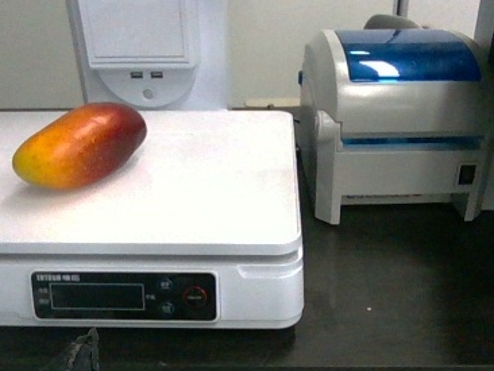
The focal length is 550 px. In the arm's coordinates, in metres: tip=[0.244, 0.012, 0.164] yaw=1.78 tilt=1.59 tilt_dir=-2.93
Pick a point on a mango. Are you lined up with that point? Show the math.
Mango: at (89, 142)
Spot straight below the gripper: below the picture
Offset right in the picture ≈ -0.150 m
Offset up in the picture ≈ 0.325 m
Picture right, in the arm's axes = (cos(yaw), sin(yaw)) = (cos(1.78), sin(1.78)) = (-0.208, 0.978)
Picture up, in the arm's axes = (-sin(yaw), cos(yaw)) = (-0.978, -0.208)
Move = offset right × picture right + offset up × picture up = -0.150 × (-0.208, 0.978) + 0.325 × (-0.978, -0.208) = (-0.287, -0.214) m
Target = tip + move = (0.244, 0.012) + (-0.287, -0.214) = (-0.043, -0.202) m
Distance to move = √((-0.287)² + (-0.214)²) = 0.358 m
Lined up (within 0.02 m)? 0.358 ≥ 0.02, so no
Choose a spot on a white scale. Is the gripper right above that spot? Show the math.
White scale: at (62, 255)
Spot straight below the gripper: below the picture
Offset right in the picture ≈ -0.153 m
Offset up in the picture ≈ 0.244 m
Picture right, in the arm's axes = (cos(yaw), sin(yaw)) = (cos(1.78), sin(1.78)) = (-0.208, 0.978)
Picture up, in the arm's axes = (-sin(yaw), cos(yaw)) = (-0.978, -0.208)
Move = offset right × picture right + offset up × picture up = -0.153 × (-0.208, 0.978) + 0.244 × (-0.978, -0.208) = (-0.207, -0.200) m
Target = tip + move = (0.244, 0.012) + (-0.207, -0.200) = (0.037, -0.188) m
Distance to move = √((-0.207)² + (-0.200)²) = 0.288 m
Lined up (within 0.02 m)? 0.288 ≥ 0.02, so no
